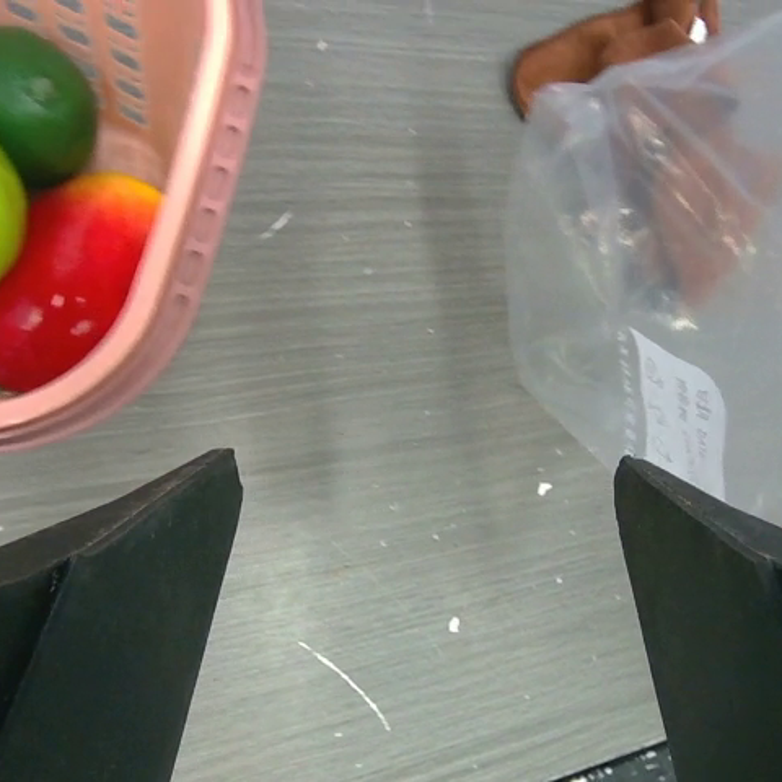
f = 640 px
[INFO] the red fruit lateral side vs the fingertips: left
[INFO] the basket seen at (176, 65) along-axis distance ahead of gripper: 20.0 centimeters
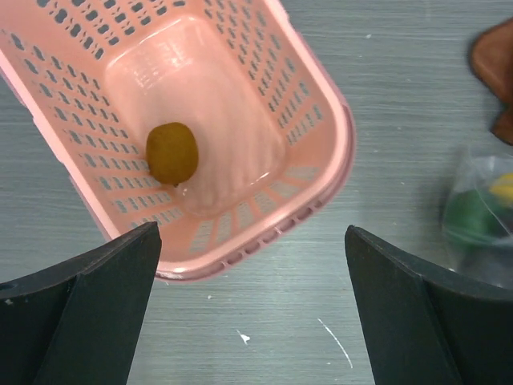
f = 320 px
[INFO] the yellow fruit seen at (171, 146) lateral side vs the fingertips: left
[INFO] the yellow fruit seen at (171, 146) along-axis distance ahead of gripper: 17.2 centimeters
